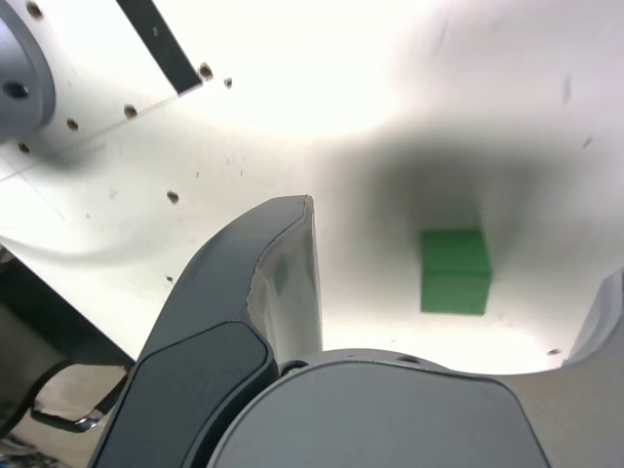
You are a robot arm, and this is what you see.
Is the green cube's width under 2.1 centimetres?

no

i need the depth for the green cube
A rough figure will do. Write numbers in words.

twenty-four centimetres

